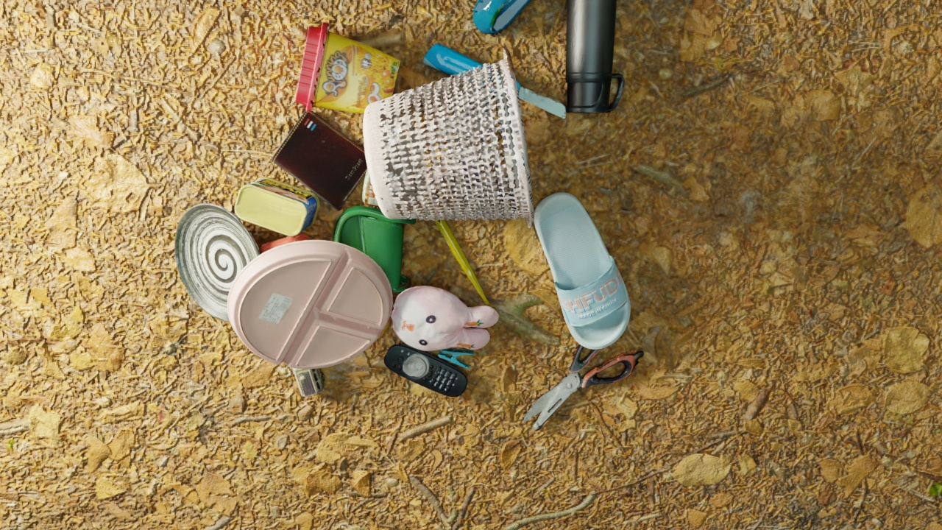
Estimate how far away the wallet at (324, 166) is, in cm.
98.2
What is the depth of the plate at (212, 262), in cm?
98.0
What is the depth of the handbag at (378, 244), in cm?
99.4
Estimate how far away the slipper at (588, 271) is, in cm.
99.8
